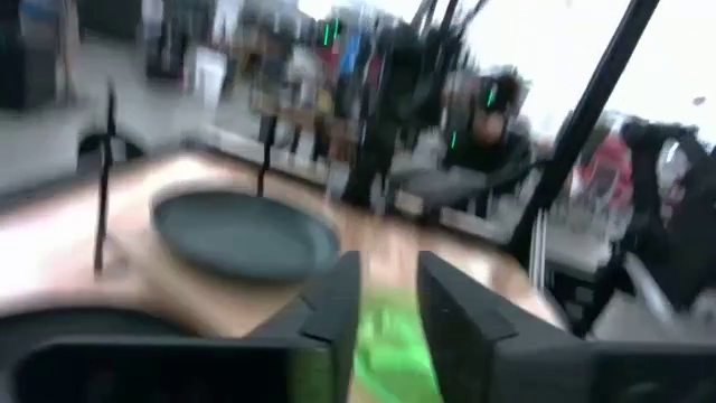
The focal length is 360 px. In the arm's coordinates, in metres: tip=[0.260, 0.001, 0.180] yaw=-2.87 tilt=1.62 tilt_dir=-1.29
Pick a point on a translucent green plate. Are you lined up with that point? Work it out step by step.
Translucent green plate: pixel (392, 363)
Going straight down, the gripper lands: below the picture
Gap right in the picture ≈ 0.064 m
Gap up in the picture ≈ 0.147 m
Picture right, in the arm's axes = (cos(yaw), sin(yaw)) = (cos(-2.87), sin(-2.87)) = (-0.963, -0.268)
Picture up, in the arm's axes = (-sin(yaw), cos(yaw)) = (0.268, -0.963)
Move = gap right × picture right + gap up × picture up = 0.064 × (-0.963, -0.268) + 0.147 × (0.268, -0.963) = (-0.022, -0.159) m
Goal = tip + move = (0.260, 0.001) + (-0.022, -0.159) = (0.238, -0.158) m
Length of the move = √((-0.022)² + (-0.159)²) = 0.161 m
Lined up (within 0.02 m)? 0.161 ≥ 0.02, so no
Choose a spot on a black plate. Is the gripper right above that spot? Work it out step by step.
Black plate: pixel (239, 234)
Going straight down, the gripper lands: below the picture
Gap right in the picture ≈ -0.110 m
Gap up in the picture ≈ 0.284 m
Picture right, in the arm's axes = (cos(yaw), sin(yaw)) = (cos(-2.87), sin(-2.87)) = (-0.963, -0.268)
Picture up, in the arm's axes = (-sin(yaw), cos(yaw)) = (0.268, -0.963)
Move = gap right × picture right + gap up × picture up = -0.110 × (-0.963, -0.268) + 0.284 × (0.268, -0.963) = (0.182, -0.244) m
Goal = tip + move = (0.260, 0.001) + (0.182, -0.244) = (0.442, -0.243) m
Length of the move = √(0.182² + (-0.244)²) = 0.304 m
Lined up (within 0.02 m)? 0.304 ≥ 0.02, so no
